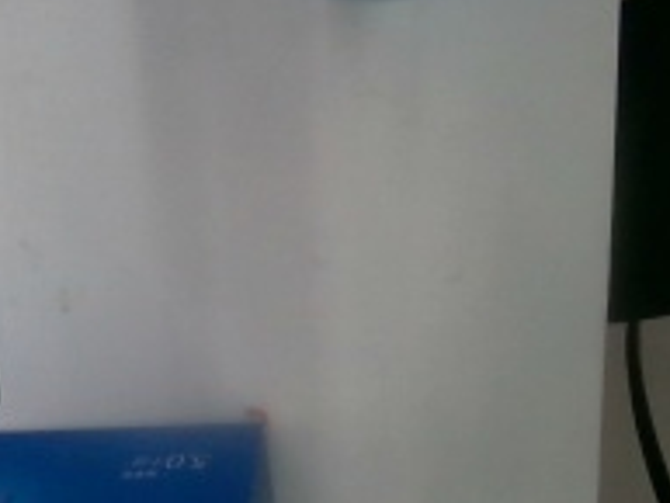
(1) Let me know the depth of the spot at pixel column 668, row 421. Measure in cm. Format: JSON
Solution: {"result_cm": 115.0}
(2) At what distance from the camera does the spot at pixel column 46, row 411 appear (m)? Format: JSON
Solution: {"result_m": 0.323}
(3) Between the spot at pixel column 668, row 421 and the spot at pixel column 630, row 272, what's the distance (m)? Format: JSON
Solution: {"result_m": 0.835}
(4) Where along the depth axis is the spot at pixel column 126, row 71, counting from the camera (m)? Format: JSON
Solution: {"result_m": 0.277}
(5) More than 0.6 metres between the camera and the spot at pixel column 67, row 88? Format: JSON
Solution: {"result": false}
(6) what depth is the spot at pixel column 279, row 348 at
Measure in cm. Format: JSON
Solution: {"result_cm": 31.5}
